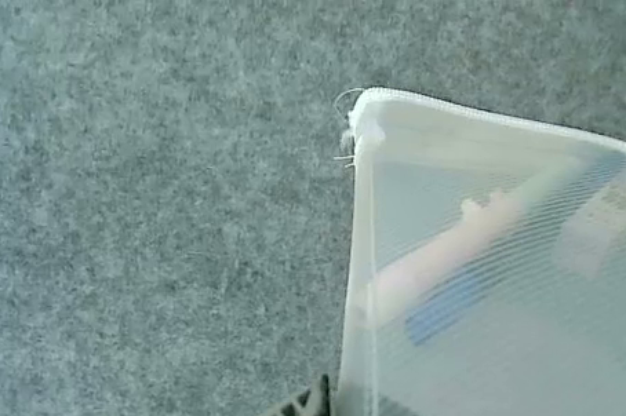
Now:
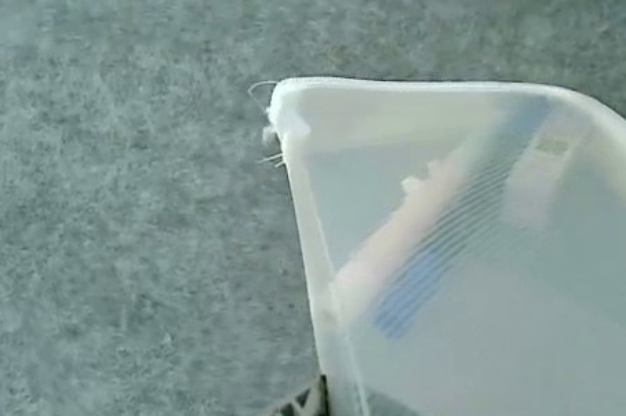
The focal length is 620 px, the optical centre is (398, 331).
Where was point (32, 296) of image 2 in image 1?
[136, 246]
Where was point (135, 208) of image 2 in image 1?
[250, 176]
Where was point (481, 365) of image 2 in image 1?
[592, 387]
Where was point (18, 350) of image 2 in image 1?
[115, 296]
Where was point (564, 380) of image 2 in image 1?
out of view
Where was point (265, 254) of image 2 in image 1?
hidden
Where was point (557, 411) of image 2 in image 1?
out of view
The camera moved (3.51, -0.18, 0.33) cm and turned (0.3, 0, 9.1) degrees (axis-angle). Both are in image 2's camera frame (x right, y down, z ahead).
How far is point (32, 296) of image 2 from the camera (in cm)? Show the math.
Match in image 1: (136, 246)
Lens distortion: small
Corrected for the turn = (136, 246) rotated by (-0.3, 0, -9.1) degrees = (126, 292)
Disparity in x = 126 - 32 = 94 px
Pixels from centre = 126 - 398 = -272 px
Depth = (focal length · move right - pixels from centre · move ahead) / disparity = (620 · 3.51 - (-272) · 0.33) / 94 = (2176.2 - (-89.76)) / 94 = 2265.96 / 94 = 24.1 cm
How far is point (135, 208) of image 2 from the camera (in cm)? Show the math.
Match in image 1: (250, 176)
Lens distortion: small
Corrected for the turn = (250, 176) rotated by (-0.3, 0, -9.1) degrees = (228, 205)
Disparity in x = 228 - 135 = 93 px
Pixels from centre = 228 - 398 = -170 px
Depth = (focal length · move right - pixels from centre · move ahead) / disparity = (620 · 3.51 - (-170) · 0.33) / 93 = (2176.2 - (-56.1)) / 93 = 2232.3 / 93 = 24.0 cm
